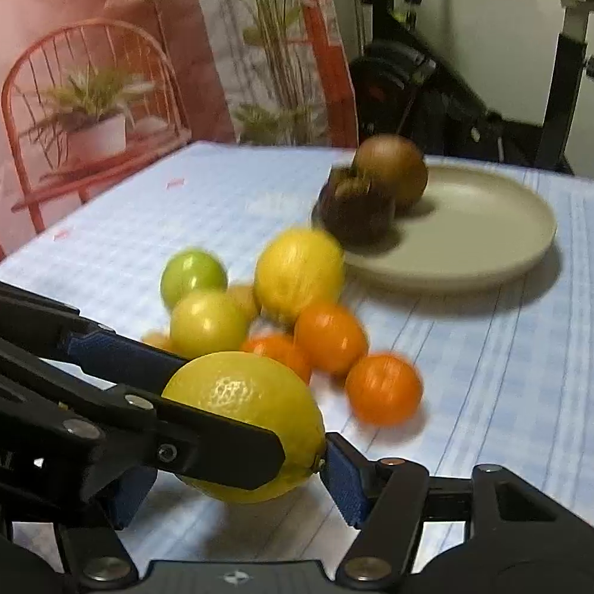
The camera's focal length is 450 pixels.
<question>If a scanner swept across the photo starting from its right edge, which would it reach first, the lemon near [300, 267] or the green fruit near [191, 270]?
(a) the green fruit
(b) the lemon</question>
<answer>(b) the lemon</answer>
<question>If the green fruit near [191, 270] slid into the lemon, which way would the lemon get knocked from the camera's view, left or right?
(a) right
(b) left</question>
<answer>(a) right</answer>
